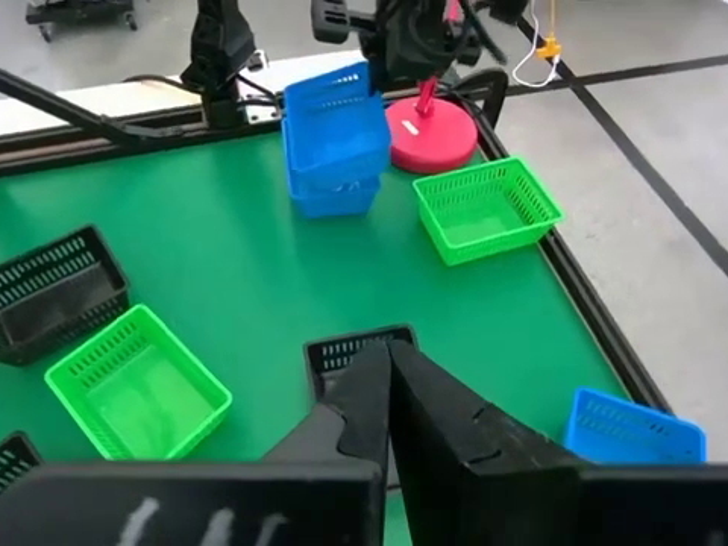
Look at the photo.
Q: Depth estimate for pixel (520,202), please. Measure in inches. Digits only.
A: 25.3
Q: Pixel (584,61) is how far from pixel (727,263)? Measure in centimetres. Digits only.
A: 119.6
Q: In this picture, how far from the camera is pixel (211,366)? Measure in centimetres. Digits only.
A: 51.9
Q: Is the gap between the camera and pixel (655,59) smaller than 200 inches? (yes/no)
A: yes
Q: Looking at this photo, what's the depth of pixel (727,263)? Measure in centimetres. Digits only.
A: 171.0
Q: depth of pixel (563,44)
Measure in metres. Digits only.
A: 2.466
